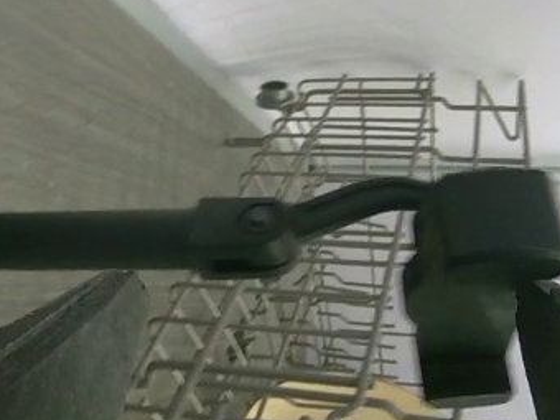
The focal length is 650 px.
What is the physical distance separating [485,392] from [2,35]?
25.5cm

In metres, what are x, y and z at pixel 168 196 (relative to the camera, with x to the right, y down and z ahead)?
(-0.075, -0.009, 0.451)

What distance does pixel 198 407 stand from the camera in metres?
0.483

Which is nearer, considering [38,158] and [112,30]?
[38,158]

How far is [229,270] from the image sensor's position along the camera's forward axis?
172 millimetres

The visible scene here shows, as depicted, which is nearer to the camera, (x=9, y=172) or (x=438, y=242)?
(x=438, y=242)

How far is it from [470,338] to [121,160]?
28.9 cm

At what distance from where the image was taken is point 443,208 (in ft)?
0.395

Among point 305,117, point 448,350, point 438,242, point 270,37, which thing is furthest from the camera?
point 305,117

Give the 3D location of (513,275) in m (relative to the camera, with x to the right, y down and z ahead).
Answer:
(0.044, 0.013, 0.120)

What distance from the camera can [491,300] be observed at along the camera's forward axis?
128mm

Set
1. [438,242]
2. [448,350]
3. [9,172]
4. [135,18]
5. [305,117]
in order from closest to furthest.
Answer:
1. [438,242]
2. [448,350]
3. [9,172]
4. [135,18]
5. [305,117]

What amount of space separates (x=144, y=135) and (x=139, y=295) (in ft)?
0.922

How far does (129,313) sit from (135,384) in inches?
11.12

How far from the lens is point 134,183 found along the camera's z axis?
40.7cm

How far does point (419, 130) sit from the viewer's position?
61.3cm

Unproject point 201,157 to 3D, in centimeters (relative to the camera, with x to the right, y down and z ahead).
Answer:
(-5.9, -4.1, 50.4)

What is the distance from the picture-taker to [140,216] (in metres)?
0.186

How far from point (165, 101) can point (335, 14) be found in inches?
5.68

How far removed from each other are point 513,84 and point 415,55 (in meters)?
0.111

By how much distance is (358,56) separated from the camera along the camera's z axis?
0.555 meters

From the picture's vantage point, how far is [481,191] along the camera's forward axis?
119 mm

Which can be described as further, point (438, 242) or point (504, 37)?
point (504, 37)
